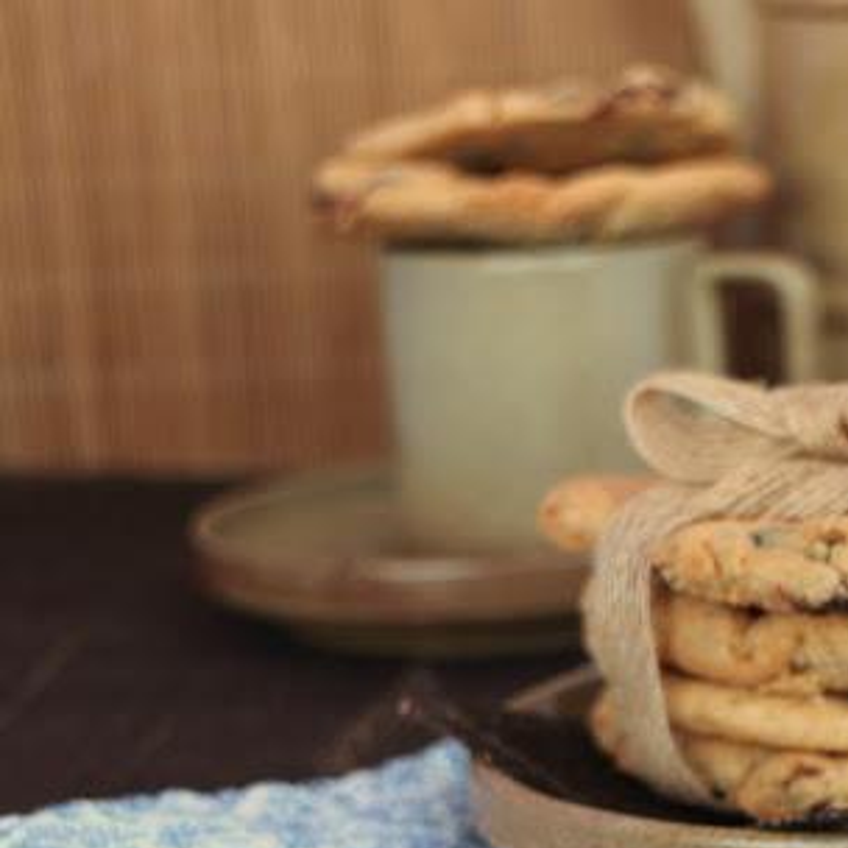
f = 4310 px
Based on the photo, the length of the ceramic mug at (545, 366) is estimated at 9.2 cm.
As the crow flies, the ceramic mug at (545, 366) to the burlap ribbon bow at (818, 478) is 19.8 cm.
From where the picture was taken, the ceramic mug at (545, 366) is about 92.3 cm away.
